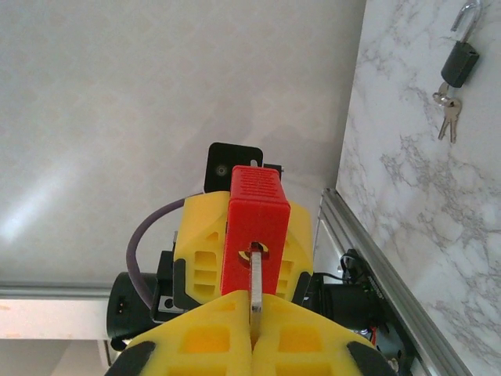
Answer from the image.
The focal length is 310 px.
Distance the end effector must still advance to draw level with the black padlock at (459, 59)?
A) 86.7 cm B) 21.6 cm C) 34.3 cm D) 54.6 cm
B
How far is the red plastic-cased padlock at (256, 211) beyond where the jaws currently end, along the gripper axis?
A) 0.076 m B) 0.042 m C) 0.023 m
C
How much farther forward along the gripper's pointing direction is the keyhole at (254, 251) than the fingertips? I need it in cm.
2.1 cm.
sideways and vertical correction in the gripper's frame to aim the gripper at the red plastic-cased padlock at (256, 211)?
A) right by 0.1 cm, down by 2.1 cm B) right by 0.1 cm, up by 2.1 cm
B
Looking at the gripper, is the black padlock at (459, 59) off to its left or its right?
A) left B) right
B
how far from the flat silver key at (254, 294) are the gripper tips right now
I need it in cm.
1.8 cm.
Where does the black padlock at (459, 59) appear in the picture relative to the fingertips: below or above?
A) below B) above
B
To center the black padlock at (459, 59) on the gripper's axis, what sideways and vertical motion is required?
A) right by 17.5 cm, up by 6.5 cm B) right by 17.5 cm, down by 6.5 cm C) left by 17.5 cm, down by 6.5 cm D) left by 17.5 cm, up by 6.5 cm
A
